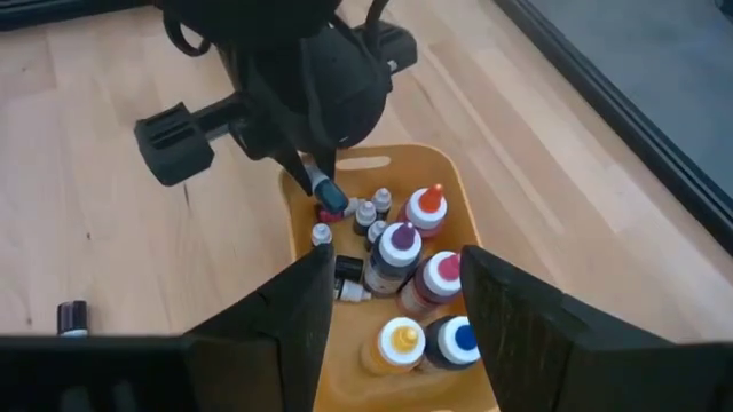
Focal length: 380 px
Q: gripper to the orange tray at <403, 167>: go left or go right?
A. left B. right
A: B.
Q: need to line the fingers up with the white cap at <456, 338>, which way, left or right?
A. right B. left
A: A.
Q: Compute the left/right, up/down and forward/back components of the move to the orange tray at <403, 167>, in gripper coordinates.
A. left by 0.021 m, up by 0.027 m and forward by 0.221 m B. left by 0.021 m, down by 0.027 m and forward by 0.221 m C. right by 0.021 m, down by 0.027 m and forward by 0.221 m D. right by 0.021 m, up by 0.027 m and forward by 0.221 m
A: C.
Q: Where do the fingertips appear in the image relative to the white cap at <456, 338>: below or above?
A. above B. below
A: A.
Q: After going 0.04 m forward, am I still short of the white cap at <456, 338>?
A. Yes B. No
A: A.
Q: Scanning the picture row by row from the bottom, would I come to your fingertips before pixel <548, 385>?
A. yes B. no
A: B.
